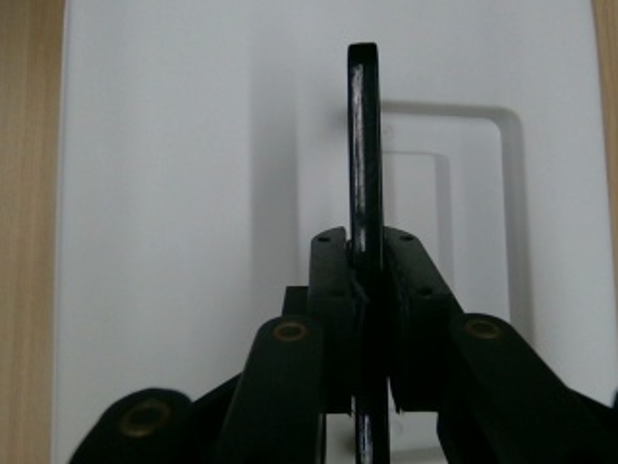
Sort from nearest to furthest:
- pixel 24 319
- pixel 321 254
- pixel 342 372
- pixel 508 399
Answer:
pixel 508 399
pixel 342 372
pixel 321 254
pixel 24 319

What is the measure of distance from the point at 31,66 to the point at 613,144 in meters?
0.404

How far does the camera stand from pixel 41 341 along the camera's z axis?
24.9 cm

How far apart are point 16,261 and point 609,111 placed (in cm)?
41.9

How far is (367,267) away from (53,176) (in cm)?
24.0

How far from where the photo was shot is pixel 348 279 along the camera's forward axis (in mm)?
87

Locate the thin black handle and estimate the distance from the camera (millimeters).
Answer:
(364, 145), 91 millimeters

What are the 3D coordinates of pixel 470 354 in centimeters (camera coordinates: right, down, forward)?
(2.5, 1.9, 6.3)

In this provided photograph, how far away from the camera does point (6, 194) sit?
0.254 m

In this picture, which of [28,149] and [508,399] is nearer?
[508,399]

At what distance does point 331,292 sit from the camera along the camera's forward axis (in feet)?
0.264

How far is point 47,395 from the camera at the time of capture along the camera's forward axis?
0.247 metres

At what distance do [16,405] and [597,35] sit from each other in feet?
1.537

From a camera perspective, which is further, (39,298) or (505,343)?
(39,298)

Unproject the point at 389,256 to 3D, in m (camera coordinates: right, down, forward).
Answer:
(0.018, 0.005, 0.093)

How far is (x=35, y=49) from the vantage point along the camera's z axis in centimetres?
26.3

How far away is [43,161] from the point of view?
25.8 cm

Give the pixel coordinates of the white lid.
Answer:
[159, 194]

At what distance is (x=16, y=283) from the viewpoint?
0.250 metres
